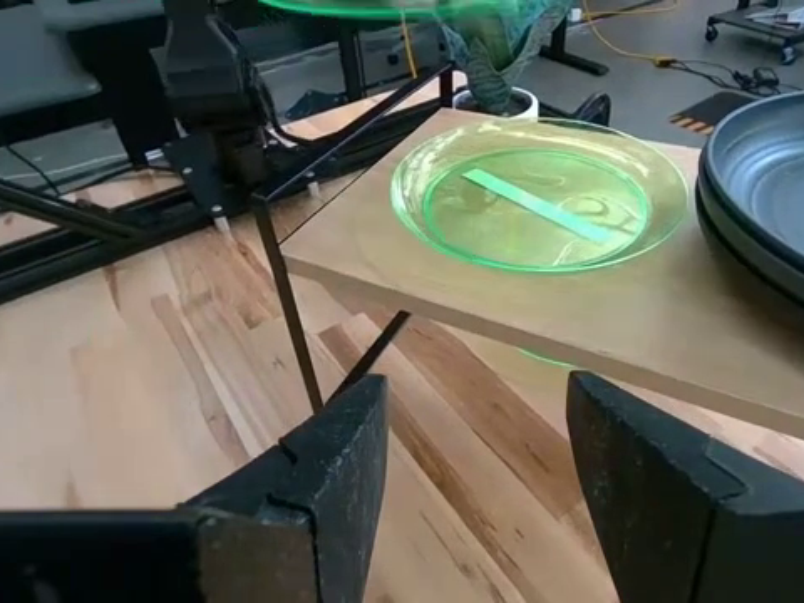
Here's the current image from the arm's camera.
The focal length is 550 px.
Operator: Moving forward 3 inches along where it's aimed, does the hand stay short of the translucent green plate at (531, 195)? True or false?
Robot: true
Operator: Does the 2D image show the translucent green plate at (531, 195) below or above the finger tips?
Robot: above
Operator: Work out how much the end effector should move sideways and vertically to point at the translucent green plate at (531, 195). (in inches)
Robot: right 1.8 inches, up 0.2 inches
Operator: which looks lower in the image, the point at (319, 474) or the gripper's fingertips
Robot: the point at (319, 474)
